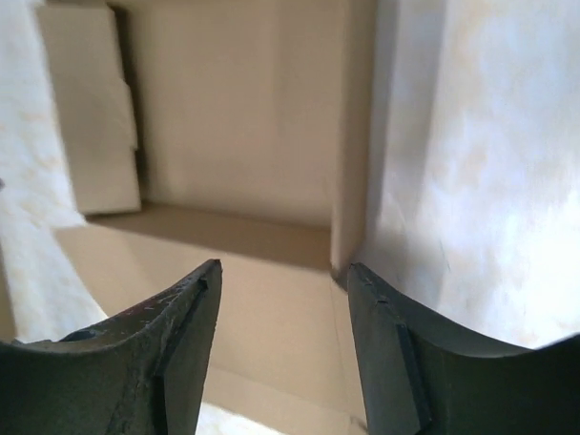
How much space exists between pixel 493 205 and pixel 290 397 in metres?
0.267

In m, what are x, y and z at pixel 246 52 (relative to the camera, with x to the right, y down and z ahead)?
(-0.034, -0.127, 0.288)

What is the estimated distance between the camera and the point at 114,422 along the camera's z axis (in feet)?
0.204

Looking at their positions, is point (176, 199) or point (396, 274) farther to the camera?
point (176, 199)

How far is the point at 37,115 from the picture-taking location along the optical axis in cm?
42.6

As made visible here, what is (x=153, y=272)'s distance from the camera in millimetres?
342

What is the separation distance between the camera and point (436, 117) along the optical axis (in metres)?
0.242

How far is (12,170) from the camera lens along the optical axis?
48.3 centimetres

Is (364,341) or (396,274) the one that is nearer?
(364,341)

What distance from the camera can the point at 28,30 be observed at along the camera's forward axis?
1.278 ft

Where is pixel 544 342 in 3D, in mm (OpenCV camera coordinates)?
(175, 86, 254)

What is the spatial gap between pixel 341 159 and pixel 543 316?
6.88 inches

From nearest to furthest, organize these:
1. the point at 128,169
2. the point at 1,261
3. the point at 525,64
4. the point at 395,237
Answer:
the point at 525,64, the point at 395,237, the point at 128,169, the point at 1,261

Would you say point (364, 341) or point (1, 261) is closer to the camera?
point (364, 341)

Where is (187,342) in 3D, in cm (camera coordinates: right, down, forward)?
(-2.7, 3.3, 9.8)

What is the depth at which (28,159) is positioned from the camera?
1.513ft

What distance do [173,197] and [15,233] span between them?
0.323 metres

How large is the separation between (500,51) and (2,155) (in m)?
0.566

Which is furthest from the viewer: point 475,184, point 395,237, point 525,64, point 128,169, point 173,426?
point 128,169

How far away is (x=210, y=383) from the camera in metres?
0.430

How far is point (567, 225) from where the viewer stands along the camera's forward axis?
22.7cm

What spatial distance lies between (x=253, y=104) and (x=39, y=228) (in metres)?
0.381

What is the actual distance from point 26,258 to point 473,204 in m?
0.588
